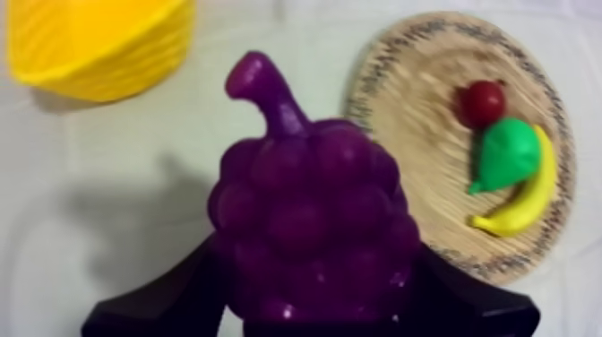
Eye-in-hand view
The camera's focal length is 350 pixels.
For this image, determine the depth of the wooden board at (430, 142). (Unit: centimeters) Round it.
~35 cm

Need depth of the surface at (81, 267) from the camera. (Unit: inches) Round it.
~12 in

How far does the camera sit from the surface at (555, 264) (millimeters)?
~347 mm

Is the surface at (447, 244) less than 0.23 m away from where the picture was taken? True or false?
false

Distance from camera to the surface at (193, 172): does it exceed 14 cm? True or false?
true

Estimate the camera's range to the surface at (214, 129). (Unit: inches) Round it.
~13 in

